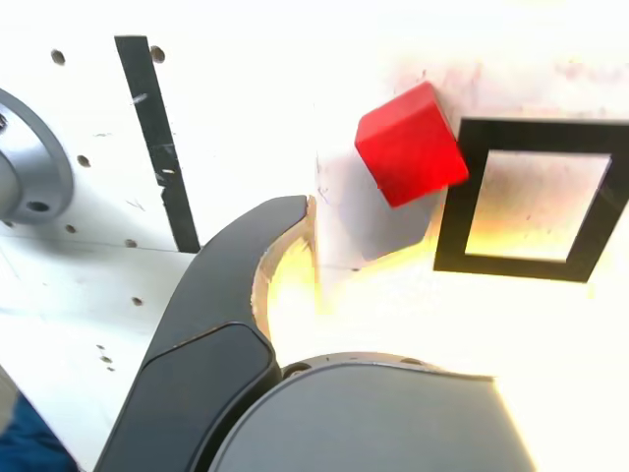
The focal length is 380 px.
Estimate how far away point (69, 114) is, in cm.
24.5
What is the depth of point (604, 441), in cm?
33.2
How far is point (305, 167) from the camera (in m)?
0.236
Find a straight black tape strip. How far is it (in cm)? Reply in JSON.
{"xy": [134, 53], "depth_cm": 21.5}
